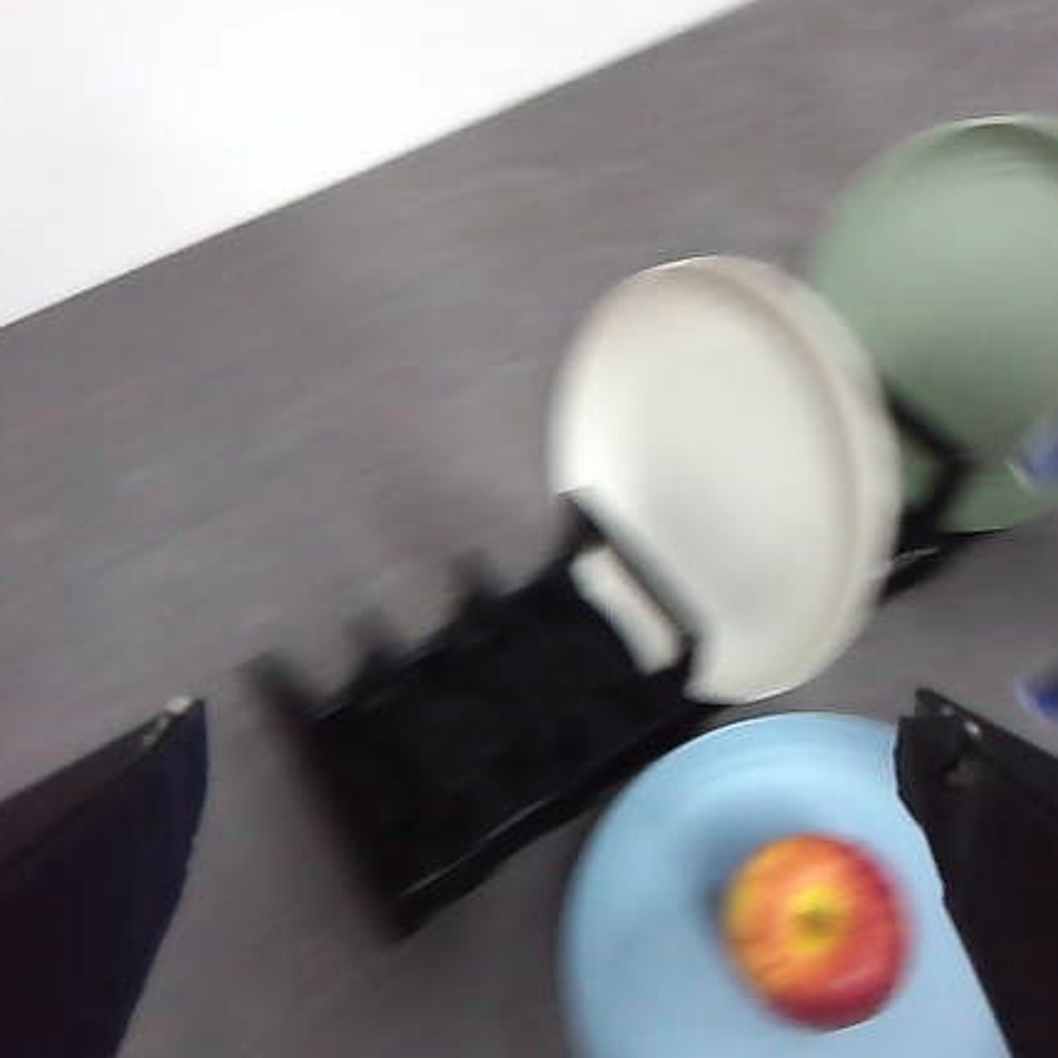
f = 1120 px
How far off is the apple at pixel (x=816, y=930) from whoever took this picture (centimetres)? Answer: Estimated at 43.0 cm.
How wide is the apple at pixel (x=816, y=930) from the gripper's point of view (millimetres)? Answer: Probably around 67 mm.
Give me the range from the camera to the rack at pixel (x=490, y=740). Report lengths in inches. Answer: It's about 21.3 in away.
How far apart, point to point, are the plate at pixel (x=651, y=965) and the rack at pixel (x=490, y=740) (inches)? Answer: About 4.9 in, straight-line.
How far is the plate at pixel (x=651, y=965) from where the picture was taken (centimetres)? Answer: 48.6 cm.
